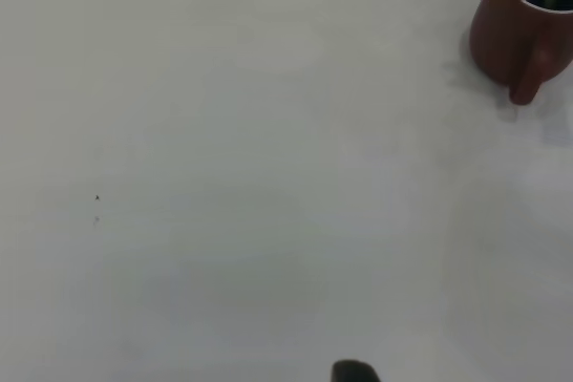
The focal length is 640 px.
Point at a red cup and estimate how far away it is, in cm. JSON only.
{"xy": [521, 41], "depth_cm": 54.2}
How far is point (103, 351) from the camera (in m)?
0.50
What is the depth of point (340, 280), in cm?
51.9
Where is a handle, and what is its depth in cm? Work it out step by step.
Pixel: (523, 91)
Edge pixels: (516, 104), (549, 42)
Span in the image = sqrt((549 - 516)^2 + (104 - 42)^2) = 70 px
Real span ≈ 5.9 cm
Distance = focal length * real span / span in the image = 640 * 5.9 / 70 = 53.9 cm
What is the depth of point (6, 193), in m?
0.57
